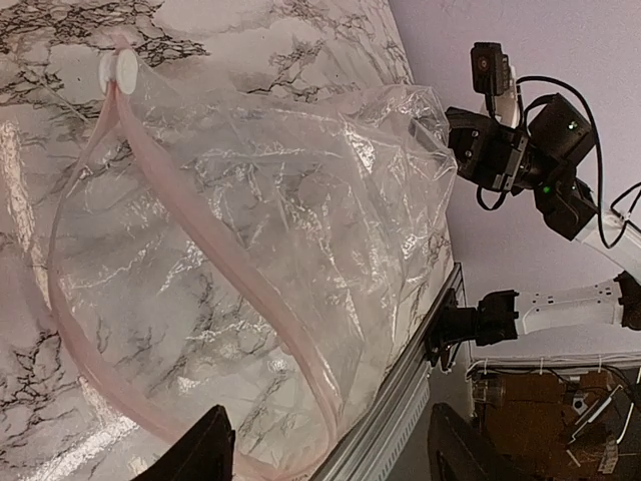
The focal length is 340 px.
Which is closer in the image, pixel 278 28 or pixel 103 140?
pixel 103 140

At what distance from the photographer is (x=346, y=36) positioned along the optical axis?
41.8 centimetres

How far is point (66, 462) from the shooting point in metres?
0.117

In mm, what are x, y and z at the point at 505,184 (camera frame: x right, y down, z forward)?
(172, -60, 291)

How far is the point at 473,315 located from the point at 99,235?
0.583 metres

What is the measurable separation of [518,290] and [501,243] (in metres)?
0.125

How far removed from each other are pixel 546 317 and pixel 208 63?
1.866 feet

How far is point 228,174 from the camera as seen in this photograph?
0.743ft

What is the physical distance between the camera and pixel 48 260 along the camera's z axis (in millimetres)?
131

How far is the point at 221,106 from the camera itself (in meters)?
0.231

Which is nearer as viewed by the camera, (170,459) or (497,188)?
(170,459)

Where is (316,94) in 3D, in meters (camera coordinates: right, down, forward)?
(-0.011, -0.166, 0.343)

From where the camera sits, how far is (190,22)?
8.22 inches

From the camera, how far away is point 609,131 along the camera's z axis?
1.638 ft

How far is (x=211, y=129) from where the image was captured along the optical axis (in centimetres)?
22.1

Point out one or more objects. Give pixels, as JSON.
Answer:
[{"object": "small white round slider", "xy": [120, 68]}]

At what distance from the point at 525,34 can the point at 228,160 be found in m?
0.691

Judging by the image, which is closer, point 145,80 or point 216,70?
point 145,80
